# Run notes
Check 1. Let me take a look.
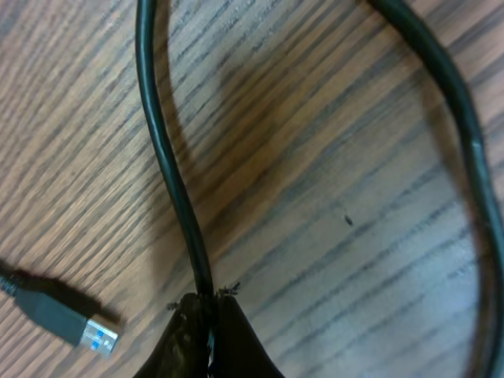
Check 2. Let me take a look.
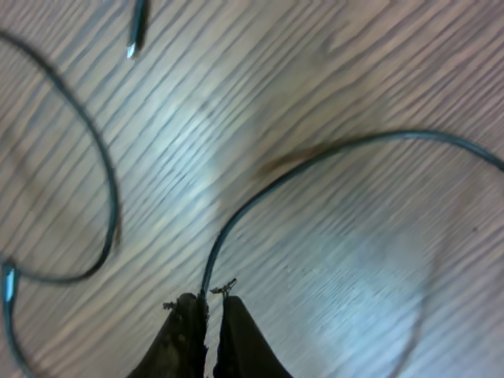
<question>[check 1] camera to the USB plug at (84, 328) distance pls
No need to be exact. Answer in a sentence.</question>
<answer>From the lens, the USB plug at (84, 328) is about 12 centimeters away.</answer>
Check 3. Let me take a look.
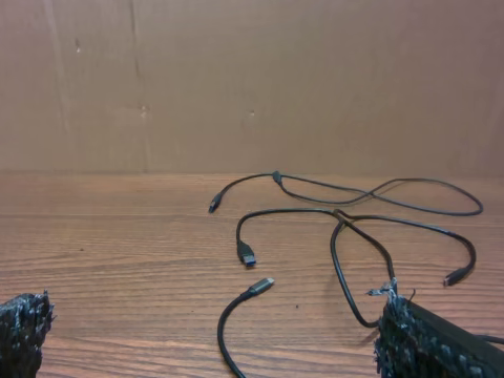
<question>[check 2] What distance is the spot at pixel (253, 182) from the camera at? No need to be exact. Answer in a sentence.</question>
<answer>Relative to the camera, the spot at pixel (253, 182) sits at a depth of 23 centimeters.</answer>
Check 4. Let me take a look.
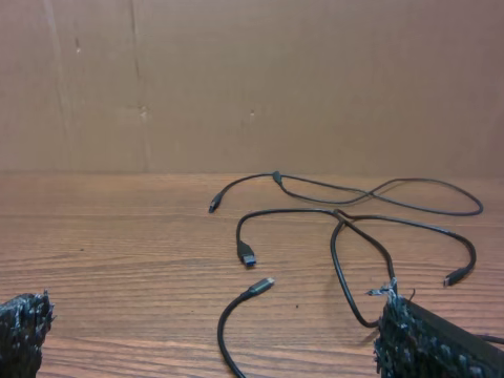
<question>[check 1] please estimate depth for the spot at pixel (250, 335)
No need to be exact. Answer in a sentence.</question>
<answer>Looking through the camera, the spot at pixel (250, 335) is about 7 centimeters away.</answer>
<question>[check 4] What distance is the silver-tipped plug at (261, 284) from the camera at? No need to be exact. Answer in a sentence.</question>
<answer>In camera coordinates, the silver-tipped plug at (261, 284) has a depth of 36 centimeters.</answer>
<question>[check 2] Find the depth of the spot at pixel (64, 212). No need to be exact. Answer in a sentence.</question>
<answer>In camera coordinates, the spot at pixel (64, 212) has a depth of 23 centimeters.</answer>
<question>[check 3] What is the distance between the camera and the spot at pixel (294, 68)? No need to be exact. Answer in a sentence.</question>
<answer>The camera's distance to the spot at pixel (294, 68) comes out to 56 centimeters.</answer>
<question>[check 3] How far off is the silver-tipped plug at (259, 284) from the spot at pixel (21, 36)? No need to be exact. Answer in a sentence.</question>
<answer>The distance of the spot at pixel (21, 36) from the silver-tipped plug at (259, 284) is about 55 centimeters.</answer>
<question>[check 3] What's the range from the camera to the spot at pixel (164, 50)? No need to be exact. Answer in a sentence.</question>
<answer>The camera's distance to the spot at pixel (164, 50) comes out to 55 centimeters.</answer>
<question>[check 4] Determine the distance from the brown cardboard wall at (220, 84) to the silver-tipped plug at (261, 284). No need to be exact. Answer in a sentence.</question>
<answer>Going straight from the brown cardboard wall at (220, 84) to the silver-tipped plug at (261, 284) covers 35 centimeters.</answer>
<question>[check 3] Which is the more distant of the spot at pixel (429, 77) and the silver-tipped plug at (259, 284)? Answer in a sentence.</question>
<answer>Of the spot at pixel (429, 77) and the silver-tipped plug at (259, 284), the more distant from the viewpoint is the spot at pixel (429, 77).</answer>
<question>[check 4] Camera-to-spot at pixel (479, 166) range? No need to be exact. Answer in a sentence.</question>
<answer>From the lens, the spot at pixel (479, 166) is about 64 centimeters away.</answer>
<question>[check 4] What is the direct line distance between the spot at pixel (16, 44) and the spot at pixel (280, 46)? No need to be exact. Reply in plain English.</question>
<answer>Straight-line distance, the spot at pixel (16, 44) to the spot at pixel (280, 46): 44 centimeters.</answer>
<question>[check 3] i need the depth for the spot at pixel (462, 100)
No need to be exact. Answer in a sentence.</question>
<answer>Along the camera's viewing axis, the spot at pixel (462, 100) is 59 centimeters out.</answer>
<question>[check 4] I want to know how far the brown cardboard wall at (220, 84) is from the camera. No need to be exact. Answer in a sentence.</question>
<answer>The depth at the brown cardboard wall at (220, 84) is 57 centimeters.</answer>
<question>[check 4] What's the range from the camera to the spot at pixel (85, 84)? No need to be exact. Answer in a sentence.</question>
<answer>From where the picture was taken, the spot at pixel (85, 84) is about 56 centimeters away.</answer>
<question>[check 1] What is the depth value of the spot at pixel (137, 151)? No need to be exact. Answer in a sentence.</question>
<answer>From the lens, the spot at pixel (137, 151) is about 10 centimeters away.</answer>
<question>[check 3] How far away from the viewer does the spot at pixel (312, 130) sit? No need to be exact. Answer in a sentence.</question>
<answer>Looking through the camera, the spot at pixel (312, 130) is about 61 centimeters away.</answer>
